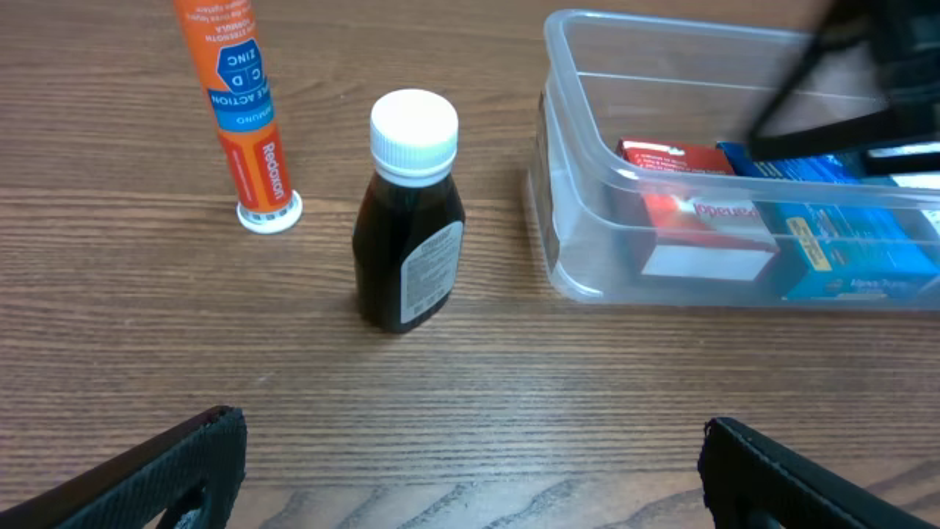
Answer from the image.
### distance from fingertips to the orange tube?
about 181 mm

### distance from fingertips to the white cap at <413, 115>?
about 106 mm

